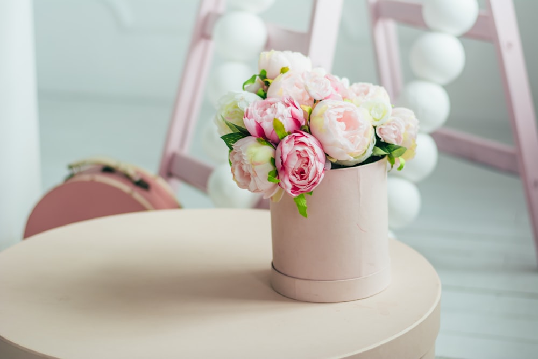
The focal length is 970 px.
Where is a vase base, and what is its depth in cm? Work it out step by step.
Position in the image: (330, 287)
Endpoints: (273, 288), (388, 285)
Size in pixels = sqrt((388 - 273)^2 + (288 - 285)^2) = 115 px
Real size ≈ 15.9 cm
Distance from the camera = focal length * real size / size in pixels = 970 * 15.9 / 115 = 134.1 cm
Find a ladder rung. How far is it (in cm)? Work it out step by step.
Position in the image: (476, 149)
Endpoints: (432, 134), (516, 162)
Size in pixels = sqrt((516 - 432)^2 + (162 - 134)^2) = 89 px
Real size ≈ 21.4 cm
Distance from the camera = focal length * real size / size in pixels = 970 * 21.4 / 89 = 233.2 cm
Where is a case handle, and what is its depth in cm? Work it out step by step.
Position in the image: (110, 168)
Endpoints: (69, 163), (148, 184)
Size in pixels = sqrt((148 - 69)^2 + (184 - 163)^2) = 82 px
Real size ≈ 17.0 cm
Distance from the camera = focal length * real size / size in pixels = 970 * 17.0 / 82 = 201.1 cm
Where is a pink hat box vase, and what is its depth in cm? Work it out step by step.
Position in the image: (333, 238)
Endpoints: (296, 298), (384, 159)
Size in pixels = sqrt((384 - 296)^2 + (298 - 159)^2) = 165 px
Real size ≈ 22.4 cm
Distance from the camera = focal length * real size / size in pixels = 970 * 22.4 / 165 = 131.7 cm
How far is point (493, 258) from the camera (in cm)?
230.8
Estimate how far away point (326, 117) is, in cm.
125.1
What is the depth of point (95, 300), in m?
1.353
